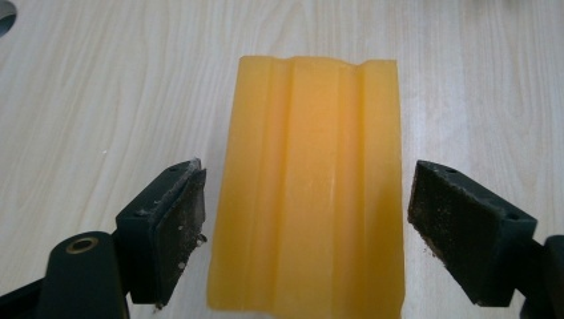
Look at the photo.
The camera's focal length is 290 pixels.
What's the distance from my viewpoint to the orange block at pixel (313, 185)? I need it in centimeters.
About 11.0 centimeters

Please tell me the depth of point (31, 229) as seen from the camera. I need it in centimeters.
About 20.3 centimeters

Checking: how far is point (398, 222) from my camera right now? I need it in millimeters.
About 106 millimeters

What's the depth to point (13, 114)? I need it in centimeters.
About 23.2 centimeters

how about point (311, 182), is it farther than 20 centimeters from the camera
Nope

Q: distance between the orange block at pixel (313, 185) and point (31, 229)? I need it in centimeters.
About 21.5 centimeters

